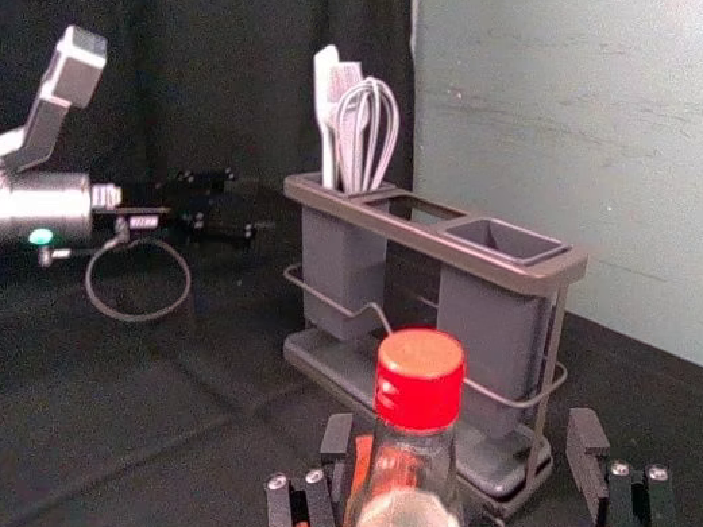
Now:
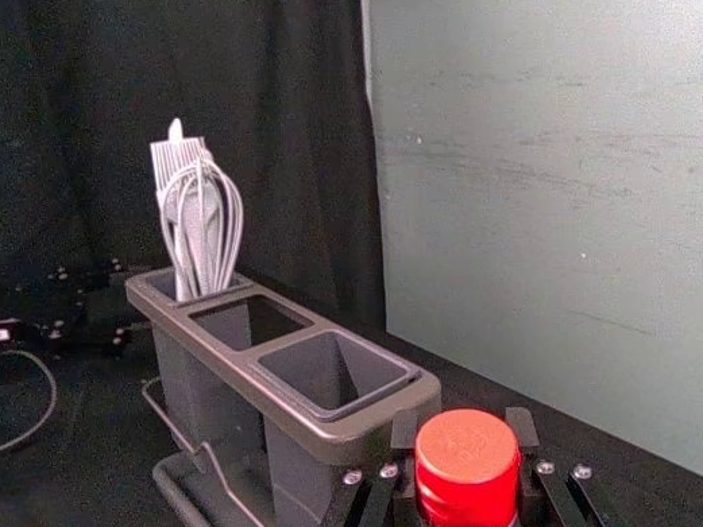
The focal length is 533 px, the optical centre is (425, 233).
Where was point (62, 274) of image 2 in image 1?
[189, 177]
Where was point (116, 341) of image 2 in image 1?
[247, 235]
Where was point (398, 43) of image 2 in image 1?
[448, 1]
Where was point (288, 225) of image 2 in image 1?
hidden
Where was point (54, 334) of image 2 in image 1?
[198, 225]
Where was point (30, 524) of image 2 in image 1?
[189, 375]
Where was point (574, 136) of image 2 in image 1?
[612, 100]
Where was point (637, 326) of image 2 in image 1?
[651, 273]
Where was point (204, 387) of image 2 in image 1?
[353, 268]
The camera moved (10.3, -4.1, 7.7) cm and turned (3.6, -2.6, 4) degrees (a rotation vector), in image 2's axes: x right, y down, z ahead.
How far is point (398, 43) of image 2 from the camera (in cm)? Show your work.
Same point in image 1: (448, 1)
Lens distortion: small
With the camera's turn undone = (448, 1) rotated by (-3.6, 2.6, -4) degrees = (457, 37)
Disparity in x = 457 − 398 = 59 px
Pixels from centre = 457 − 425 = 32 px
Depth = (focal length × move right − pixels from centre × move ahead) ÷ disparity = (533 × 10.3 − 32 × 7.7) ÷ 59 = (5489.9 − 246.4) ÷ 59 = 5243.5 ÷ 59 = 88.9 cm
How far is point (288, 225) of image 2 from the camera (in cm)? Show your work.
Same point in image 1: hidden, so can't triangulate
Estimated depth ≈ 99.4 cm
